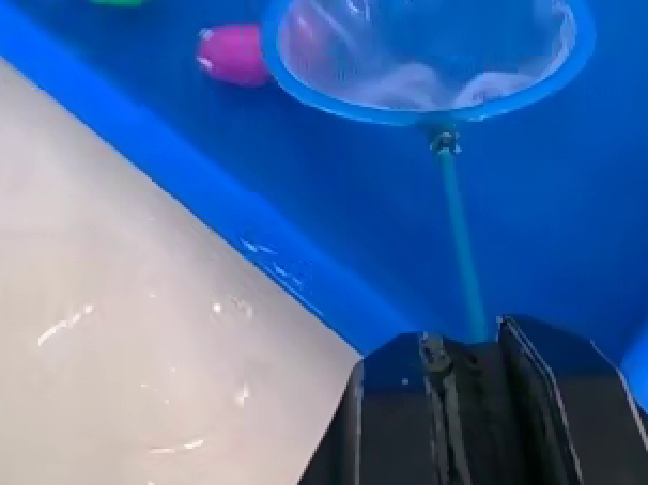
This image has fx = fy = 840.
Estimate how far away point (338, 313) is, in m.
0.164
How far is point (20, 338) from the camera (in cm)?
25.1
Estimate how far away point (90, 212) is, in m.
0.249
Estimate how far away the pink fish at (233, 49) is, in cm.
22.4
